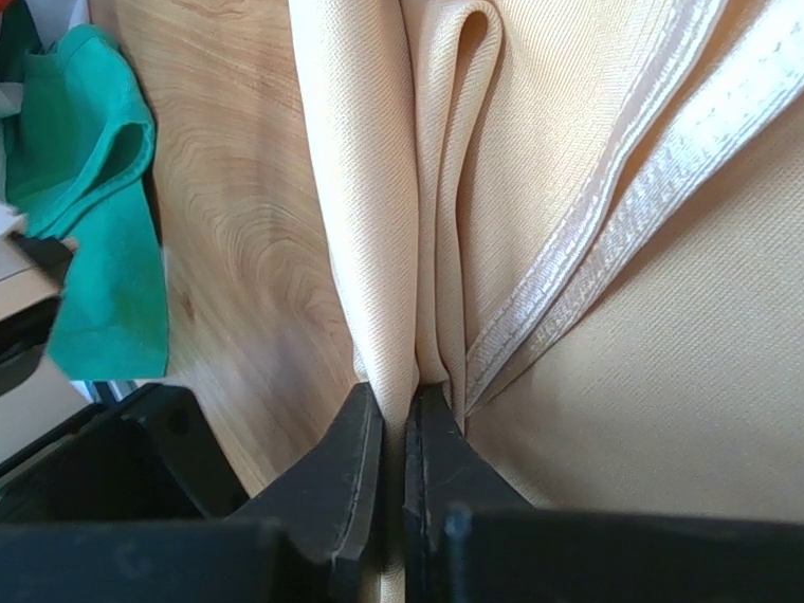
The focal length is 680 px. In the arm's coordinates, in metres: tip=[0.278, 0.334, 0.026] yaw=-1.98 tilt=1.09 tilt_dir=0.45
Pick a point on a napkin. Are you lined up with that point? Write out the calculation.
Napkin: at (743, 345)
Going straight down, the gripper lands at: (444, 389)
Gap right in the image ≈ 0.069 m
Gap up in the image ≈ 0.028 m
Image right, in the arm's axes = (cos(yaw), sin(yaw)) = (cos(-1.98), sin(-1.98)) = (-0.398, -0.917)
Image up, in the arm's axes = (-sin(yaw), cos(yaw)) = (0.917, -0.398)
Move = gap right × image right + gap up × image up = 0.069 × (-0.398, -0.917) + 0.028 × (0.917, -0.398) = (-0.002, -0.074) m
New position = tip + move = (0.278, 0.334) + (-0.002, -0.074) = (0.276, 0.260) m
Distance to move = √((-0.002)² + (-0.074)²) = 0.074 m
Lined up (within 0.02 m)? 0.074 ≥ 0.02, so no
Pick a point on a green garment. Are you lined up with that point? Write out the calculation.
Green garment: at (83, 185)
Going straight down, the gripper lands at: (444, 389)
Gap right in the image ≈ -0.229 m
Gap up in the image ≈ 0.037 m
Image right, in the arm's axes = (cos(yaw), sin(yaw)) = (cos(-1.98), sin(-1.98)) = (-0.398, -0.917)
Image up, in the arm's axes = (-sin(yaw), cos(yaw)) = (0.917, -0.398)
Move = gap right × image right + gap up × image up = -0.229 × (-0.398, -0.917) + 0.037 × (0.917, -0.398) = (0.125, 0.195) m
New position = tip + move = (0.278, 0.334) + (0.125, 0.195) = (0.403, 0.529) m
Distance to move = √(0.125² + 0.195²) = 0.232 m
Lined up (within 0.02 m)? 0.232 ≥ 0.02, so no
